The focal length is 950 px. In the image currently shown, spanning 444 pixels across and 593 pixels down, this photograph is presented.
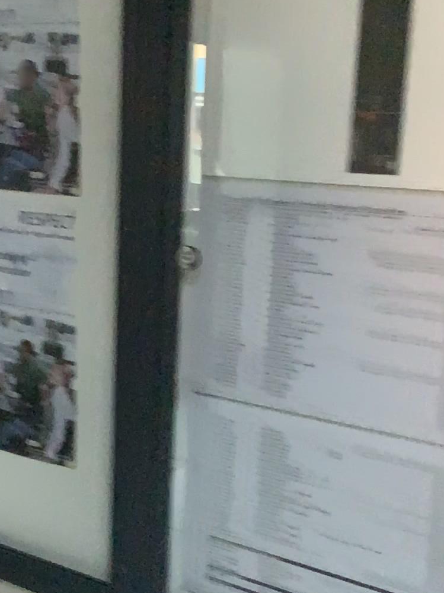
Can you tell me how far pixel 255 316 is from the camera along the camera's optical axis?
128 centimetres

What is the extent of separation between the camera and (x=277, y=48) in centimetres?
121

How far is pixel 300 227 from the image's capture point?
123 centimetres

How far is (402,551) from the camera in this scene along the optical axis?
122cm

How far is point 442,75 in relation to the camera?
1.11 m

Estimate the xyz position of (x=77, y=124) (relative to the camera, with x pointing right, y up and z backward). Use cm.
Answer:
(-21, 25, -139)

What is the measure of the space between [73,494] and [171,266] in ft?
1.46

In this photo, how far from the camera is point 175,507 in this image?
1.39 meters

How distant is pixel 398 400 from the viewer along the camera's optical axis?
119 cm

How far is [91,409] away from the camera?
57.1 inches

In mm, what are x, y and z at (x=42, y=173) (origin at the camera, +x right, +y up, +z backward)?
(-274, 187, -1433)

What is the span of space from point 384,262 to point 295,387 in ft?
0.69

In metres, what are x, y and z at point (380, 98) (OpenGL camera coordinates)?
(0.19, 0.24, -1.15)

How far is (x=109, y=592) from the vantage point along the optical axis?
143cm
